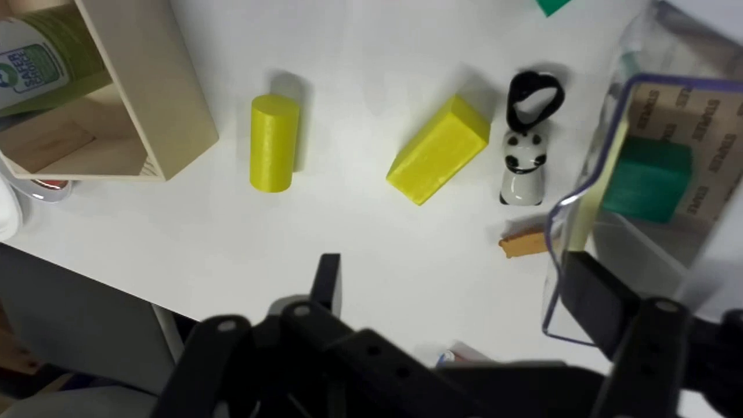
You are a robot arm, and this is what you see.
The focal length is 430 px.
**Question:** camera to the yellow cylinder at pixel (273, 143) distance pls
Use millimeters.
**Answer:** 279 millimeters

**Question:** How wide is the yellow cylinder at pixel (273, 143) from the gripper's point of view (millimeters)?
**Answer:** 30 millimeters

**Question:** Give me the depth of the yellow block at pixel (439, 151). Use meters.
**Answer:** 0.249 meters

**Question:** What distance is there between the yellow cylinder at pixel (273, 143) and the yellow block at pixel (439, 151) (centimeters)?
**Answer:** 10.8 centimeters

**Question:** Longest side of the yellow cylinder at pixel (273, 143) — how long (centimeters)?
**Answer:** 6.8 centimeters

